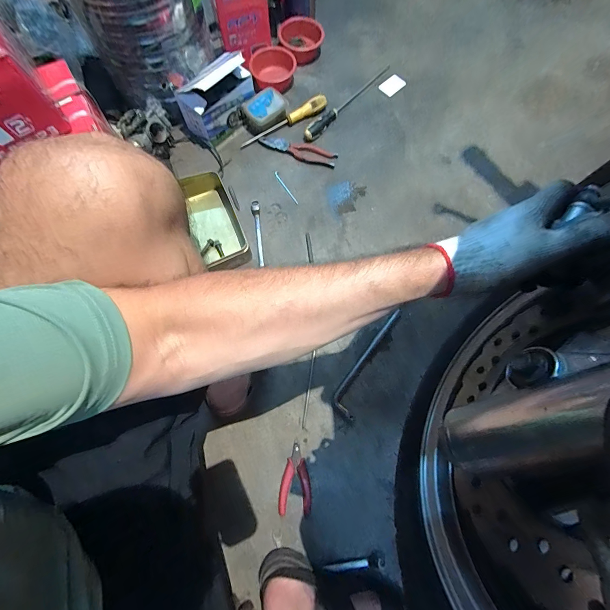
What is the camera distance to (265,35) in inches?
31.92

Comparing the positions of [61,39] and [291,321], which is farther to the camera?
[61,39]

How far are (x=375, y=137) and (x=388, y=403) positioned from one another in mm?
662

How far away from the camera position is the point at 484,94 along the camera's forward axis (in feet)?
2.862

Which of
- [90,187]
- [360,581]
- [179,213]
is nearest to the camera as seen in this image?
[90,187]

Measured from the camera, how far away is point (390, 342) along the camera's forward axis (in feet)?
2.149

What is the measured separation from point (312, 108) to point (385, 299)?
75.0cm

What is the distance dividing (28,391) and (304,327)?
172 mm

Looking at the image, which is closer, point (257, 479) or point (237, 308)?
point (237, 308)

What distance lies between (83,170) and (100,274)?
68 millimetres

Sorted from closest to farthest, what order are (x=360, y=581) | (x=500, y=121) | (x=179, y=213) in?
(x=179, y=213), (x=360, y=581), (x=500, y=121)

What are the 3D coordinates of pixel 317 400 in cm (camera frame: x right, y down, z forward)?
(2.6, 19.1, 62.1)

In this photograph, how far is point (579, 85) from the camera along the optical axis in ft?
2.949

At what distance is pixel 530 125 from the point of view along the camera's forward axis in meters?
0.841

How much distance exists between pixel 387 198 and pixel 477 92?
0.461 m

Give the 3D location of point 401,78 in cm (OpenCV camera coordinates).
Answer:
(27.5, -64.2, 88.0)

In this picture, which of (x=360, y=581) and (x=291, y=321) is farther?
(x=360, y=581)

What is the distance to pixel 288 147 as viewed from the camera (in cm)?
78.6

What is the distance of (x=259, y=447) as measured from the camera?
600 mm

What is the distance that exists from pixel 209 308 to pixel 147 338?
0.047m

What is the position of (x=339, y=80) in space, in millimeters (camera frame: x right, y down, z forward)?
(97, -628, 868)

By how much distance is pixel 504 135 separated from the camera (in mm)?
825

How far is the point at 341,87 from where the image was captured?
0.860m
